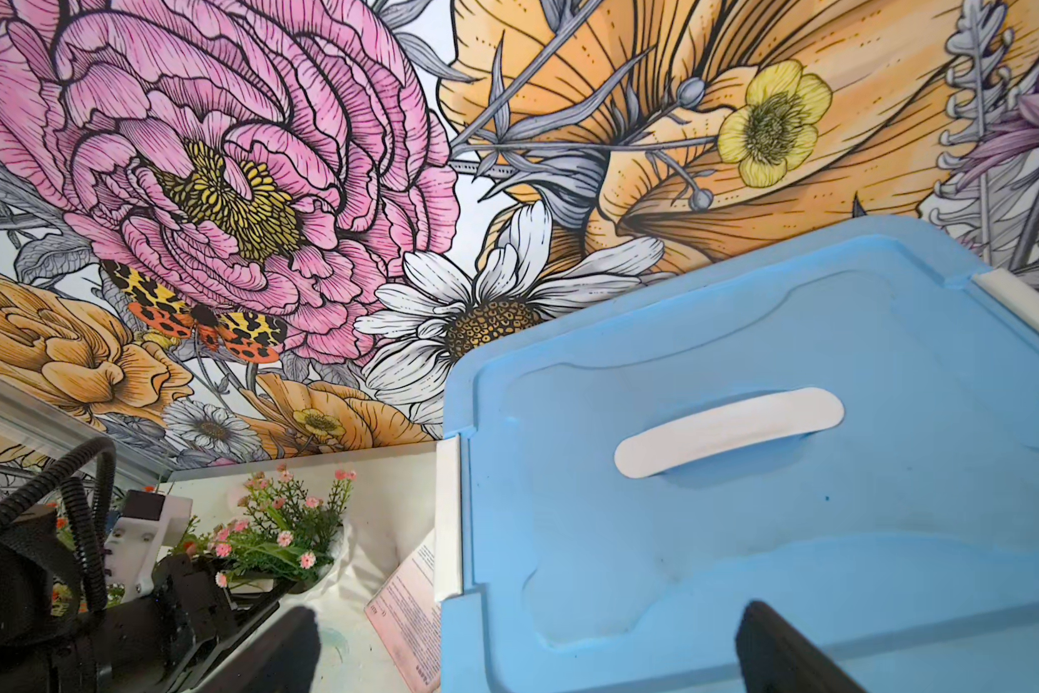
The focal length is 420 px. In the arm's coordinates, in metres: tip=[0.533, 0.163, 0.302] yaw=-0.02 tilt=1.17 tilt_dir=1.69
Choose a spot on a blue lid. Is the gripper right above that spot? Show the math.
Blue lid: at (778, 512)
Going straight down, the gripper lands at: (604, 682)
Gap right in the picture ≈ 0.085 m
Gap up in the picture ≈ 0.058 m
Picture right, in the arm's axes = (cos(yaw), sin(yaw)) = (cos(-0.02), sin(-0.02)) = (1.000, -0.020)
Picture up, in the arm's axes = (-sin(yaw), cos(yaw)) = (0.020, 1.000)
Move = gap right × picture right + gap up × picture up = 0.085 × (1.000, -0.020) + 0.058 × (0.020, 1.000) = (0.086, 0.056) m
Goal = tip + move = (0.533, 0.163) + (0.086, 0.056) = (0.619, 0.219) m
Distance to move = √(0.086² + 0.056²) = 0.103 m
Lined up (within 0.02 m)? 0.103 ≥ 0.02, so no
